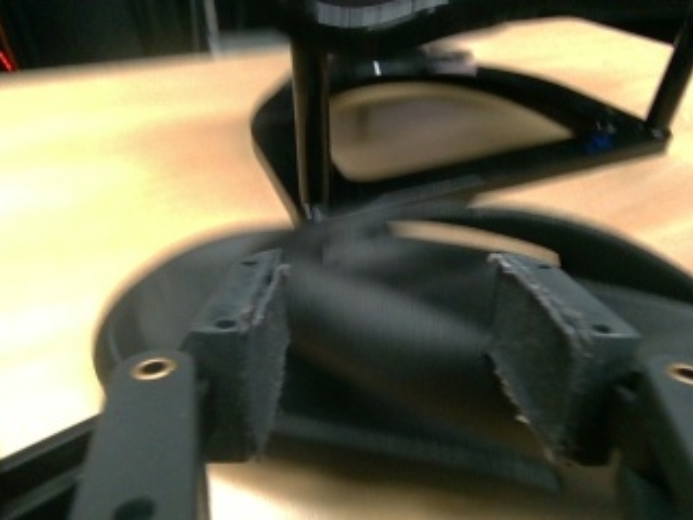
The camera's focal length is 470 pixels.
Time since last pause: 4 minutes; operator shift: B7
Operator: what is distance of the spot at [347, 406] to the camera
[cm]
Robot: 13.9
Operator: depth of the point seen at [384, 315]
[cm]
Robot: 12.7
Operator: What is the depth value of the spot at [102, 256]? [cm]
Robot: 23.8
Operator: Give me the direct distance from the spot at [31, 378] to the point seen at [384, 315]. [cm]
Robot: 14.5
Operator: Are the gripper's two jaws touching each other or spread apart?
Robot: Spread apart
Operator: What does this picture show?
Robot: It shows a dark robot gripper over a light wooden surface, with a blurry black object around its jaws and a black frame behind it.
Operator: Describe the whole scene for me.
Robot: Two dark gripper fingers reach in from the bottom corners, with a blurred, curved black object between and around them. Behind it, a black frame with upright posts stands on a light wood-coloured surface. The top left background is dark, with a small red glow at the edge.
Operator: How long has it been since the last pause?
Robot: It has been 4 minutes since the last pause.
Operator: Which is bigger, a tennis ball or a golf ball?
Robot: A tennis ball
